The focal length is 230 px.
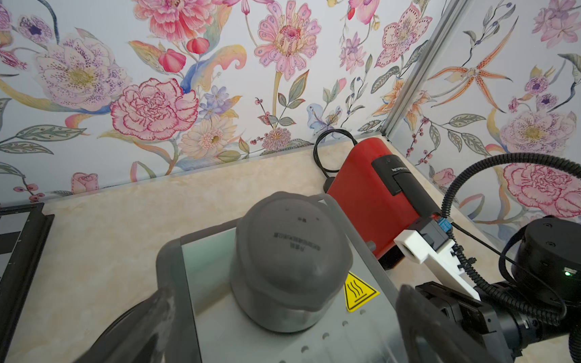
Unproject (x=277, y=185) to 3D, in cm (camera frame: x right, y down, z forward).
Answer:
(-3.5, 1.0, 58.3)

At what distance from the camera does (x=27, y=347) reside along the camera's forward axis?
31.2 centimetres

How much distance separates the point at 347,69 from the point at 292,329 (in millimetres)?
598

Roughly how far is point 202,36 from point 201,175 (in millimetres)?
288

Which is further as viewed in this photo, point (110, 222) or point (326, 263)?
point (110, 222)

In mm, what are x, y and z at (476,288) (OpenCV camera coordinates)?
(212, 114, 269)

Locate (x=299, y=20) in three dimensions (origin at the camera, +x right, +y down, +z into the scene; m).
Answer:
(0.018, -0.306, 0.447)

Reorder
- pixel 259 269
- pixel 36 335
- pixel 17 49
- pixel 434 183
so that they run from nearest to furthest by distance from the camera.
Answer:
pixel 259 269, pixel 17 49, pixel 36 335, pixel 434 183

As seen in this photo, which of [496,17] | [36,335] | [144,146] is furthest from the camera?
[496,17]

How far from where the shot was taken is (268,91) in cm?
52.5

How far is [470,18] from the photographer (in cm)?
59.4

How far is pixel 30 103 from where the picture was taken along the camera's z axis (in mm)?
340

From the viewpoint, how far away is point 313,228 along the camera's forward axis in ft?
0.45

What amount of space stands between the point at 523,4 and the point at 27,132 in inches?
40.27

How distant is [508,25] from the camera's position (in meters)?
0.54

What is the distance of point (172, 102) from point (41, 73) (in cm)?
17.9

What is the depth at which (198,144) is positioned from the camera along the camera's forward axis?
0.54 m

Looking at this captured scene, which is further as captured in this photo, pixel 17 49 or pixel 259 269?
pixel 17 49

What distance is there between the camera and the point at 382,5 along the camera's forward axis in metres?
0.51

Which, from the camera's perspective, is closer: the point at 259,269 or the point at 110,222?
the point at 259,269

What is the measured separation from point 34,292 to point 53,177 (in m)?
0.20

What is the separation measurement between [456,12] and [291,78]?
494 mm

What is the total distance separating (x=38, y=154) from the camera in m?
0.40
